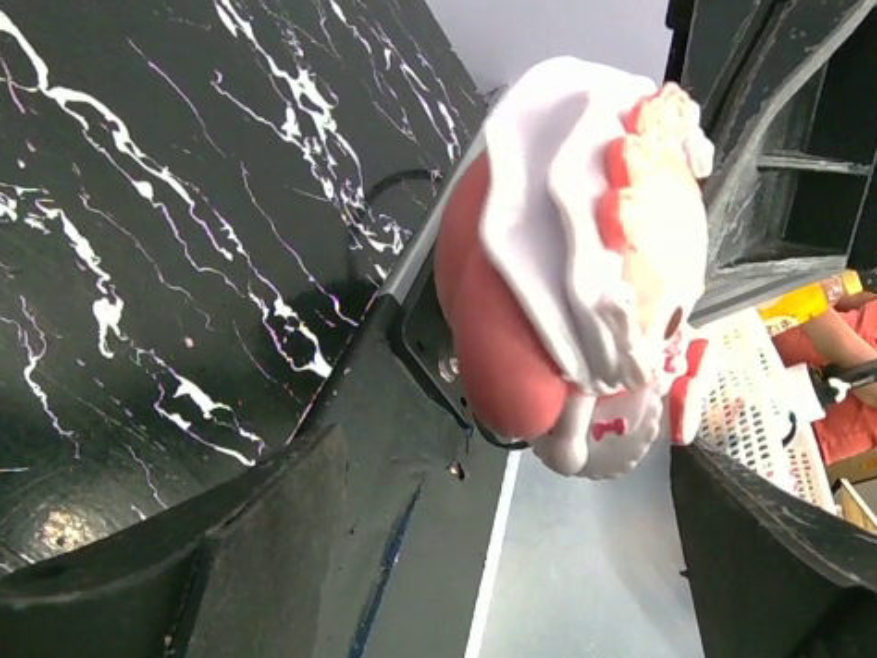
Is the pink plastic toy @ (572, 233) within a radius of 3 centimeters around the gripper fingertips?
No.
